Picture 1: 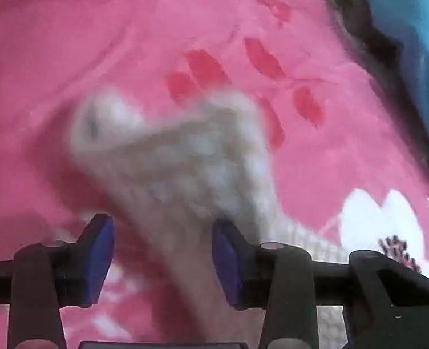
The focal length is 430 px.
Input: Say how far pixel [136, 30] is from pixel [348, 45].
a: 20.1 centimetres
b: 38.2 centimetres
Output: b: 38.2 centimetres
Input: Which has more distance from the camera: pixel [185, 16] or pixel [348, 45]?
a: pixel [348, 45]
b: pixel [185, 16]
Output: a: pixel [348, 45]
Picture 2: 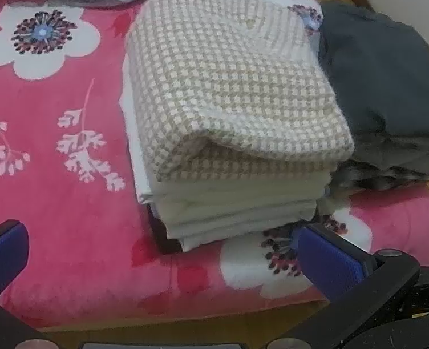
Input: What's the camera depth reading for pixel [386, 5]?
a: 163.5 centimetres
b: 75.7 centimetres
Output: a: 163.5 centimetres
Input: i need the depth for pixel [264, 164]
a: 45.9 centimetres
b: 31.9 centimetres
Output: a: 45.9 centimetres
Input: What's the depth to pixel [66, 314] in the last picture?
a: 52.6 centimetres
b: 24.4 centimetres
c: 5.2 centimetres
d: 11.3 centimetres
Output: a: 52.6 centimetres
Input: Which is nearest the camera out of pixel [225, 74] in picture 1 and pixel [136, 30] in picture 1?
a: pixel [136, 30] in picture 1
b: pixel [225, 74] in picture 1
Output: a: pixel [136, 30] in picture 1
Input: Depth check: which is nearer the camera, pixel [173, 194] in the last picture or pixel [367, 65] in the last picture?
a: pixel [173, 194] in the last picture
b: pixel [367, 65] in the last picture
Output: a: pixel [173, 194] in the last picture
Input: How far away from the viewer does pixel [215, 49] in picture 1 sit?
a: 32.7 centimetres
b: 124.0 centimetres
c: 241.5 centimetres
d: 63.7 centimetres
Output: a: 32.7 centimetres
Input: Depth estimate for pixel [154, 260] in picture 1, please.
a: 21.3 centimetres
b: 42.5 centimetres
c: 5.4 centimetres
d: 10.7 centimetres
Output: a: 21.3 centimetres
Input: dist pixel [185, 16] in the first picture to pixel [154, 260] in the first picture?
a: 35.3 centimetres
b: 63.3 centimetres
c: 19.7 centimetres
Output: c: 19.7 centimetres
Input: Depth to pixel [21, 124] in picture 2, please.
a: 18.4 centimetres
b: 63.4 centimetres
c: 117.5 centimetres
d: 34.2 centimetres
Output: b: 63.4 centimetres
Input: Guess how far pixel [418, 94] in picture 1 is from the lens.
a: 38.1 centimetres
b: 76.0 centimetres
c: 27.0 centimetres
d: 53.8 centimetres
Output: d: 53.8 centimetres
